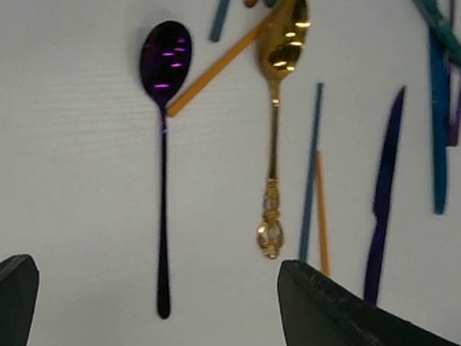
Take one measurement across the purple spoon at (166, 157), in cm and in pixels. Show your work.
Real size ≈ 20.6 cm
Opposite edges: (166, 22), (166, 317)
Size in pixels = 317 - 22 = 295 px
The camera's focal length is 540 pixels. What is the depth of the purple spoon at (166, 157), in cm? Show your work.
Distance from the camera = focal length × real size / size in pixels = 540 × 20.6 / 295 = 37.7 cm
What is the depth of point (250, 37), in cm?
39.8
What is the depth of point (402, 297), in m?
0.51
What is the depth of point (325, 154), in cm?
44.5
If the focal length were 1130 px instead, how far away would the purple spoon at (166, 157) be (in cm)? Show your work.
Distance from the camera = focal length × real size / size in pixels = 1130 × 20.6 / 295 = 78.9 cm
